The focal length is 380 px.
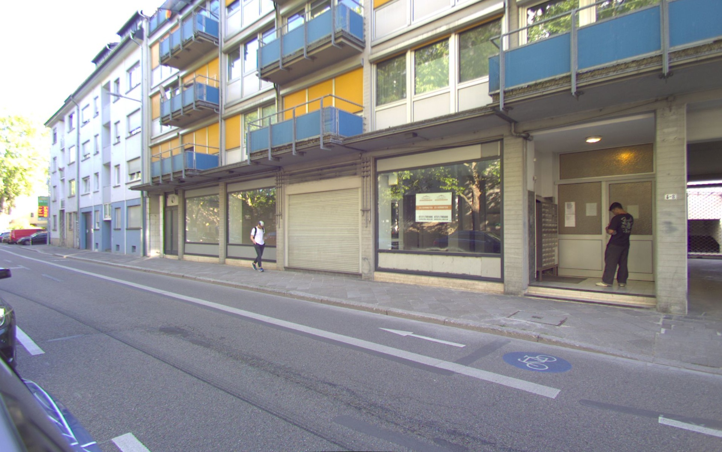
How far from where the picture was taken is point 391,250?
10892mm

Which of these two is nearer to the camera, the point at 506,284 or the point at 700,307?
the point at 700,307

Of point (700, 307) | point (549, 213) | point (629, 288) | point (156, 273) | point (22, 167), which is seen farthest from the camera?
point (22, 167)

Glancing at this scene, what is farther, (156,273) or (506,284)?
(156,273)

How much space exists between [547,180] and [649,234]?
95.9 inches

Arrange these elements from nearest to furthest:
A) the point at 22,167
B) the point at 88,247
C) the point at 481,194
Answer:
the point at 481,194
the point at 88,247
the point at 22,167

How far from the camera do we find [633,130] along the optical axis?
7.68 metres

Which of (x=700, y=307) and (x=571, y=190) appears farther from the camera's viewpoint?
(x=571, y=190)

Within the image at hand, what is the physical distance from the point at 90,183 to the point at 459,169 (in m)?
30.3

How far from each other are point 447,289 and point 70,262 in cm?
2227

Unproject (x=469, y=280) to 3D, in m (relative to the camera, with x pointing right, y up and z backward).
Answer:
(2.62, -1.25, -8.61)

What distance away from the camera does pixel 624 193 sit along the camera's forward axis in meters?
8.65

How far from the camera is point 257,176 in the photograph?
14125 mm

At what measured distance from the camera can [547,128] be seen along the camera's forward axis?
770 cm

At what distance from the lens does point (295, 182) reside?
41.8 ft

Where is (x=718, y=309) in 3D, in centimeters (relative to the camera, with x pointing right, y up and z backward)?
(591, -134, -611)

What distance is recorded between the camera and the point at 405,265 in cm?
977

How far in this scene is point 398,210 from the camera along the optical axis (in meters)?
11.9

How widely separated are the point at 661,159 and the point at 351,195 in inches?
281

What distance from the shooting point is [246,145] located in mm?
14791

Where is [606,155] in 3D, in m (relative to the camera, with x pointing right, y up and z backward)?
(5.94, 1.59, -8.86)

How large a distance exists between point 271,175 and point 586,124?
983cm

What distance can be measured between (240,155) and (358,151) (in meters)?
6.62
